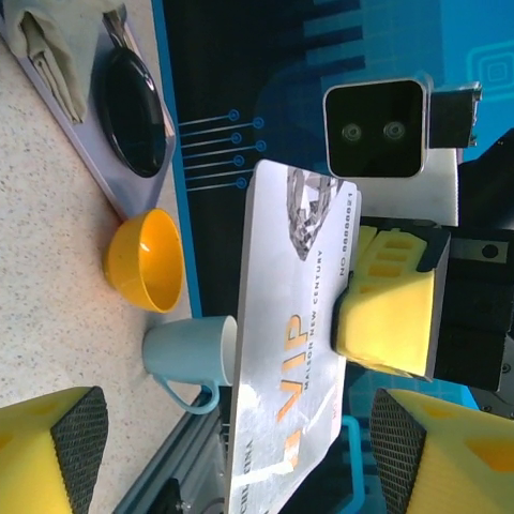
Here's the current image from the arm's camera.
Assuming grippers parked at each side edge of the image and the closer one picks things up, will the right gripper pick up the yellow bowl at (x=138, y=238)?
no
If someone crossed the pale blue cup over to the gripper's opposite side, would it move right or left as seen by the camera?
right
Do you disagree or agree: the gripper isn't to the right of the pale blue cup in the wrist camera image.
disagree
